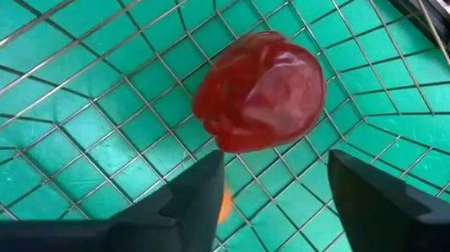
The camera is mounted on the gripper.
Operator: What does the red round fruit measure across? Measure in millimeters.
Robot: For the red round fruit, the width is 78 mm.
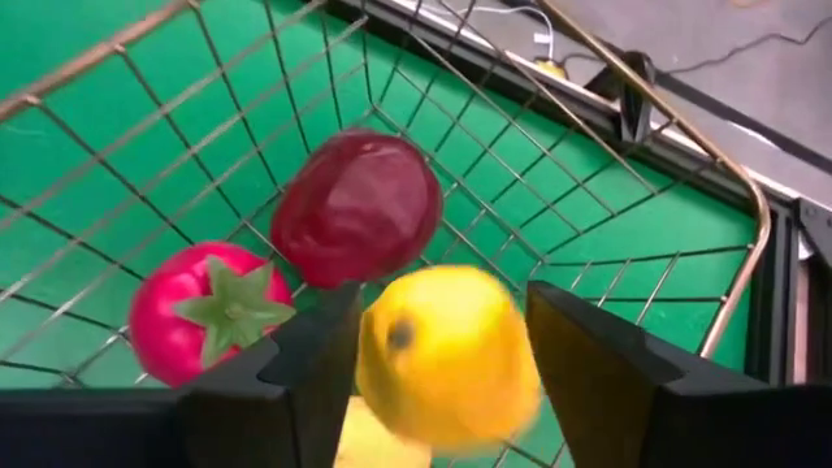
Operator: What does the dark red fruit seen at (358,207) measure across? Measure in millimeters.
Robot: For the dark red fruit seen at (358,207), the width is 81 mm.
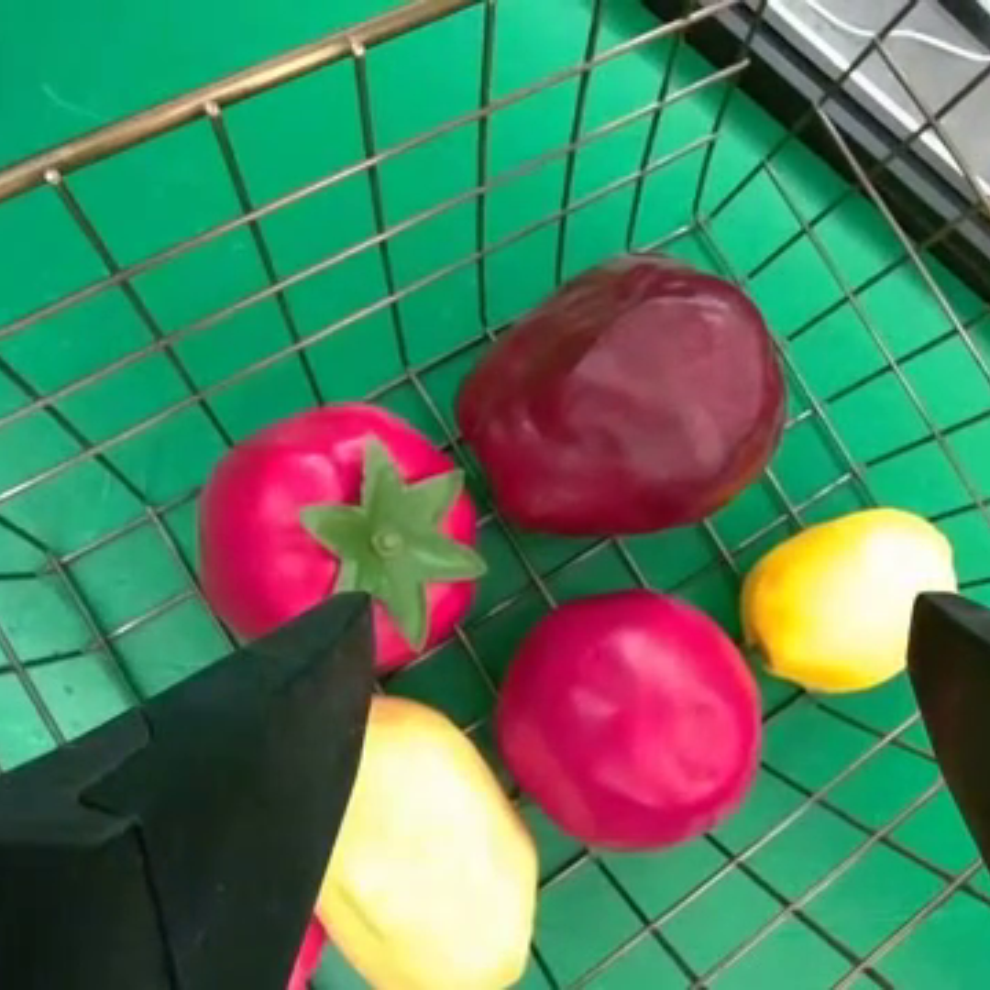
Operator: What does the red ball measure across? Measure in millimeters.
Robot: For the red ball, the width is 65 mm.
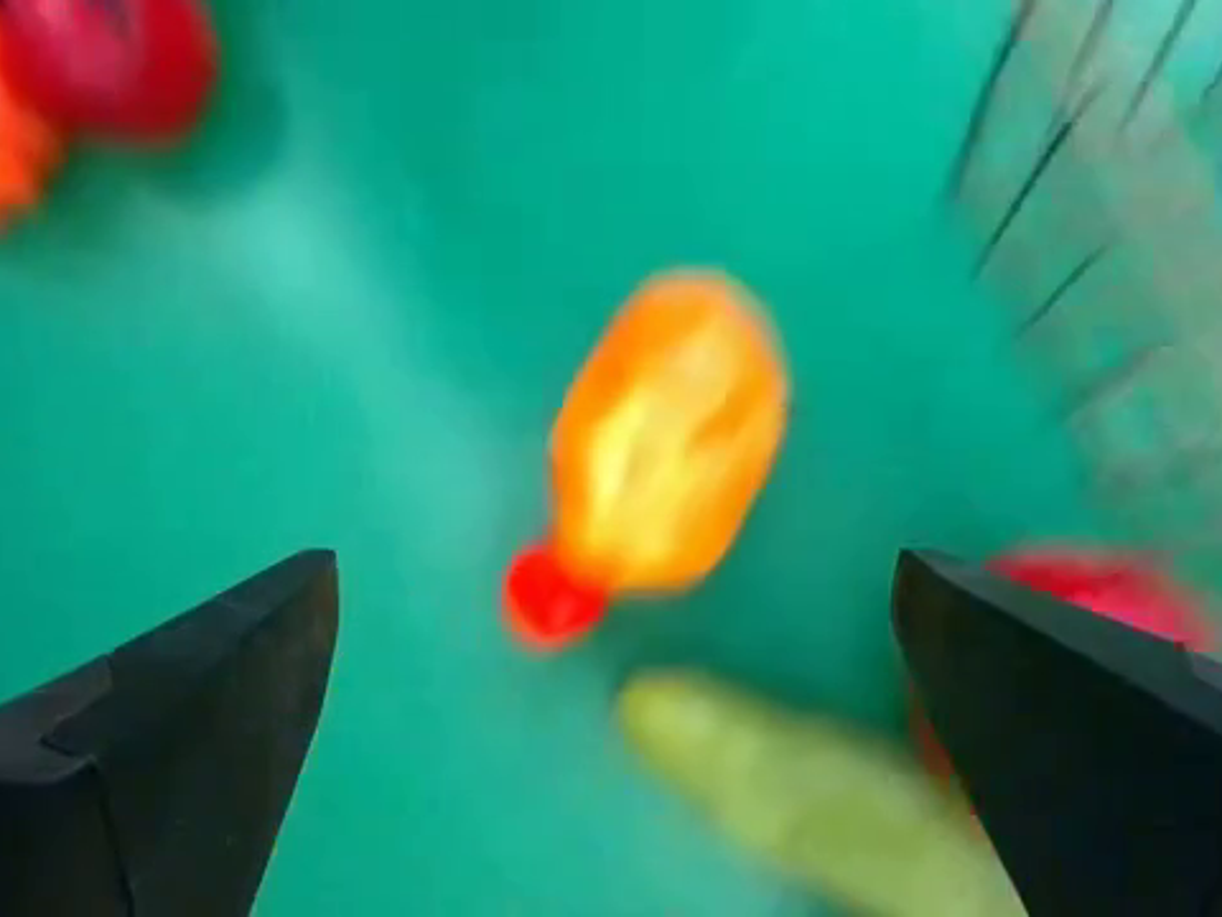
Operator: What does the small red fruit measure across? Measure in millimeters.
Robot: For the small red fruit, the width is 30 mm.
